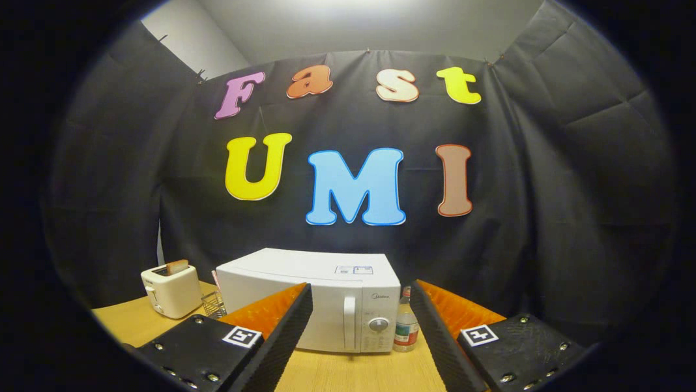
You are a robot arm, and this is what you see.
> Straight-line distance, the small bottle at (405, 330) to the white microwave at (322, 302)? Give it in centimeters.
Roughly 19.4 centimeters
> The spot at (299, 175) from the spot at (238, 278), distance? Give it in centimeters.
Roughly 50.0 centimeters
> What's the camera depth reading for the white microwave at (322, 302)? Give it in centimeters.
Roughly 35.6 centimeters
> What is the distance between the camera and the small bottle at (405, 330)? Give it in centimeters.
Roughly 35.6 centimeters
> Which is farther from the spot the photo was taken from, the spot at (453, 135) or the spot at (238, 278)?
The spot at (453, 135)
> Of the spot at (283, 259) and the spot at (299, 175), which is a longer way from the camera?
The spot at (299, 175)
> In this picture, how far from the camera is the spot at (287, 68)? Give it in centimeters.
Roughly 90.9 centimeters
